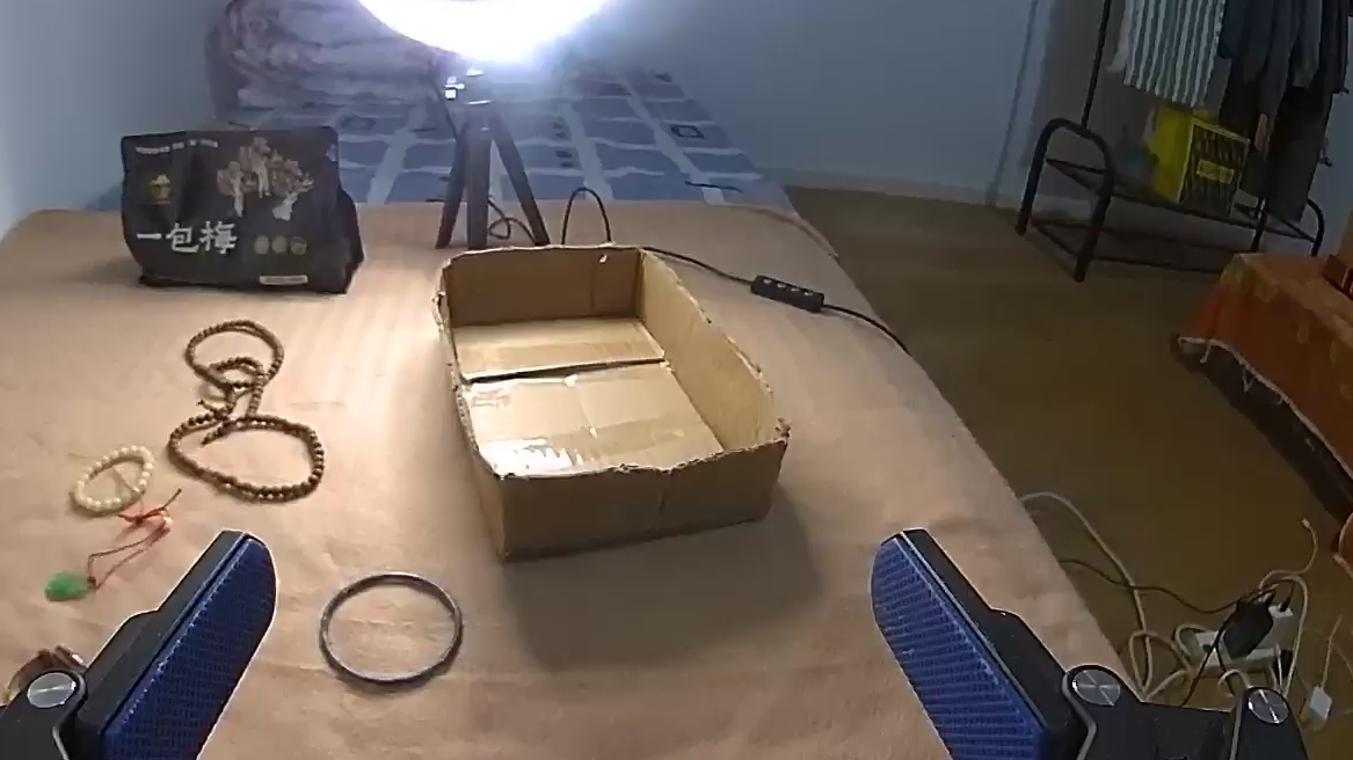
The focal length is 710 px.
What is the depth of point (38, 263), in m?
0.640
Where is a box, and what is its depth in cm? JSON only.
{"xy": [610, 414], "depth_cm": 47.9}
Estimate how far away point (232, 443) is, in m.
0.433
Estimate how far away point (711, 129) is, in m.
1.272
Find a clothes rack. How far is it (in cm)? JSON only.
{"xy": [1106, 183], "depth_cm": 143.6}
